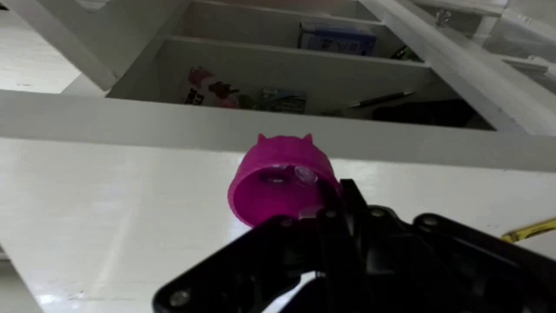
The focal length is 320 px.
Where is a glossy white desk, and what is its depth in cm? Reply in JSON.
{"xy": [165, 191], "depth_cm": 26.5}
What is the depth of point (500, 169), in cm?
27.0
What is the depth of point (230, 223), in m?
0.296
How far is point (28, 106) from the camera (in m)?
0.253
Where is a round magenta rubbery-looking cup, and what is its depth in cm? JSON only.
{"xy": [282, 152], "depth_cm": 15.5}
